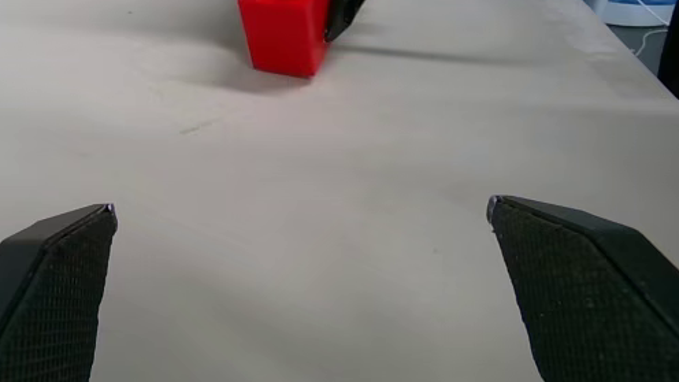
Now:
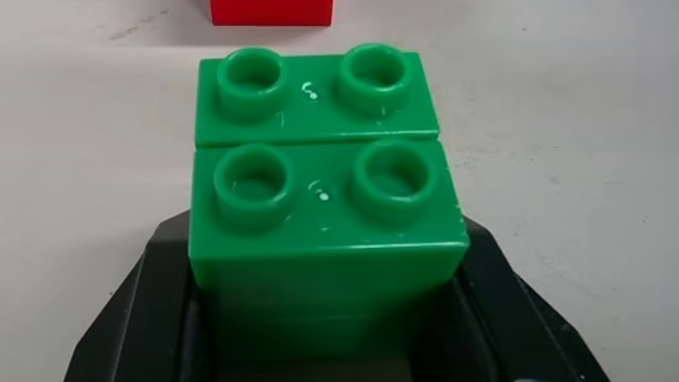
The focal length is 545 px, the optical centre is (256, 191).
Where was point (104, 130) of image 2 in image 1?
[178, 183]
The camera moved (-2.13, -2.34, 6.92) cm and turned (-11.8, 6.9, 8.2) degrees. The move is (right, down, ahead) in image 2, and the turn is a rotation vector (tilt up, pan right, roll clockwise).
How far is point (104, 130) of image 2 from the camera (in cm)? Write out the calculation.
In image 1: (178, 183)
Lens distortion: small
With the camera's turn undone = (178, 183) rotated by (11.8, -6.9, -8.2) degrees = (98, 84)
Parallax in y = 84 - 130 = -46 px
Pixels from centre = 84 - 191 = -107 px
Depth = (focal length * move down - pixels from centre * move ahead) / parallax = (545 * (-2.34) - (-107) * 6.92) / (-46) = (-1275.3 - (-740.44)) / (-46) = -534.86 / (-46) = 11.6 cm
